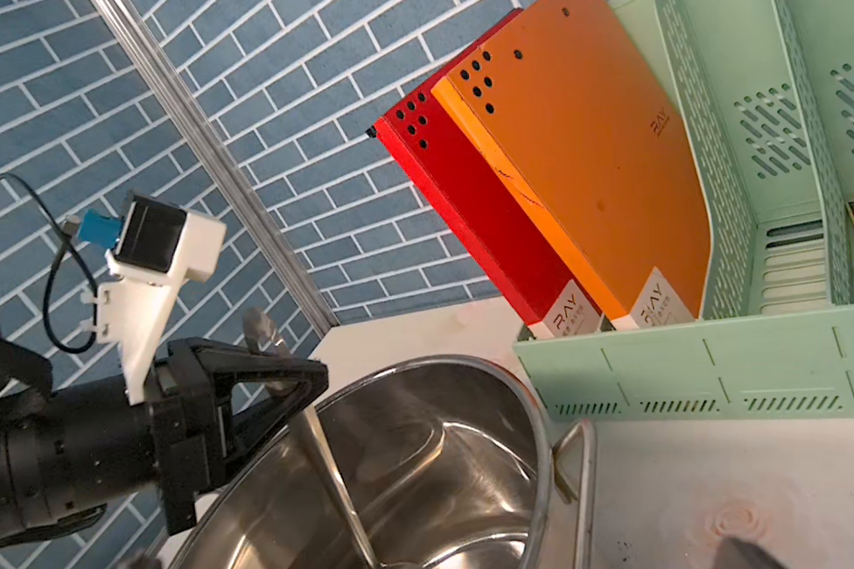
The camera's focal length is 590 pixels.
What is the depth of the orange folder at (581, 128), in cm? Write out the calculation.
Physical span ≈ 26.7 cm
Edges: (504, 26), (704, 290)
Span in the image = sqrt((704 - 504)^2 + (290 - 26)^2) = 331 px
Depth = focal length * physical span / span in the image = 590 * 26.7 / 331 = 47.6 cm
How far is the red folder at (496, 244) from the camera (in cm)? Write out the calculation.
Physical span ≈ 22.3 cm
Edges: (422, 83), (539, 337)
Span in the image = sqrt((539 - 422)^2 + (337 - 83)^2) = 280 px
Depth = focal length * physical span / span in the image = 590 * 22.3 / 280 = 47.0 cm
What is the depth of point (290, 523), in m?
0.427
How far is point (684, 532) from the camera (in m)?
0.408
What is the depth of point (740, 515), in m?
0.399
